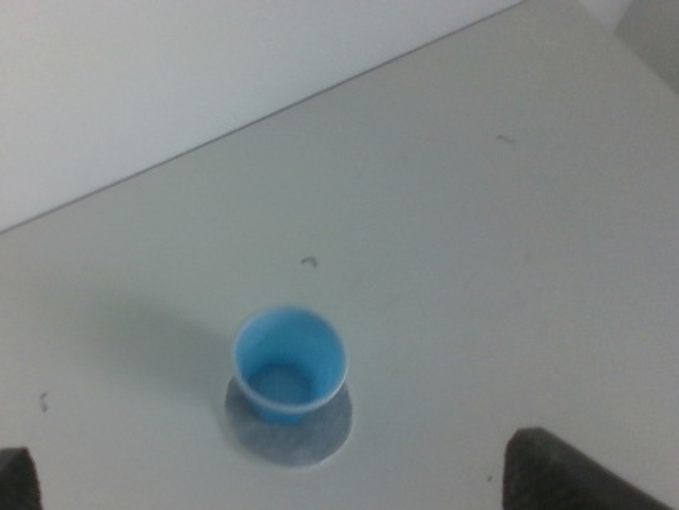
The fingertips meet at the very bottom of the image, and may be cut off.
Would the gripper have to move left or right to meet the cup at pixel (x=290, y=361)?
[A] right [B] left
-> A
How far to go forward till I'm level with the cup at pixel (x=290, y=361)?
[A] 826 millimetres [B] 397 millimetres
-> B
